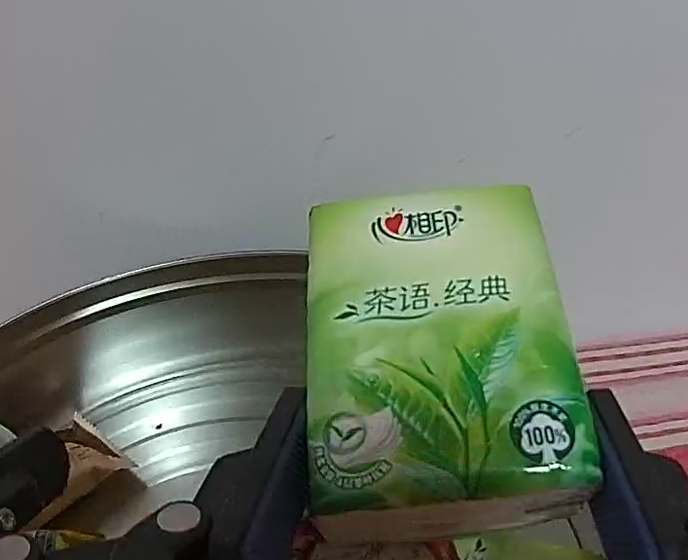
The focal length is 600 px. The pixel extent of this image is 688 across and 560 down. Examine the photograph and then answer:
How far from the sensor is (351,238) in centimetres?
12.5

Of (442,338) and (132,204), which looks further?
(132,204)

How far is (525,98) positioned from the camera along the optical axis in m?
0.266

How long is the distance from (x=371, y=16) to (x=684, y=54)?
0.518ft

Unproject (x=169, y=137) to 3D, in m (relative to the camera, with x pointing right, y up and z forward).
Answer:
(-0.089, 0.069, 0.285)

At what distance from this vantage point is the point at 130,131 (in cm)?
28.3

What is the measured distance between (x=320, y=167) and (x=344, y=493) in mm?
215

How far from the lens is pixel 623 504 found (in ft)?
0.272

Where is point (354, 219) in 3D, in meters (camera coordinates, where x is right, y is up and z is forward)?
(0.002, 0.013, 0.128)

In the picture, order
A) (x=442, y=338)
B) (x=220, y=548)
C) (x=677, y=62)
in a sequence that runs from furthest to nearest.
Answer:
1. (x=677, y=62)
2. (x=442, y=338)
3. (x=220, y=548)

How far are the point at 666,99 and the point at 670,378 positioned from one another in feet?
0.586

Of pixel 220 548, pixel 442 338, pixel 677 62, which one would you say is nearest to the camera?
pixel 220 548

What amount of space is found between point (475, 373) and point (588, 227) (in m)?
0.232

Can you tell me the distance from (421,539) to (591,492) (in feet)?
0.121

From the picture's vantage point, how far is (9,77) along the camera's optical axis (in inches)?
10.57

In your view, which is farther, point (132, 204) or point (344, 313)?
point (132, 204)

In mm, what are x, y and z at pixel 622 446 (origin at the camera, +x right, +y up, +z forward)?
(47, -30, 92)

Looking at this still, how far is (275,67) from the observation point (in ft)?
0.869

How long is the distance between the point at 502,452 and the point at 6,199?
318mm

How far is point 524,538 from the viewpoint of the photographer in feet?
0.372

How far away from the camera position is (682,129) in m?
0.267

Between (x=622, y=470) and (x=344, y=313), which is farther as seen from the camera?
(x=344, y=313)

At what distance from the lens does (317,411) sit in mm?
105
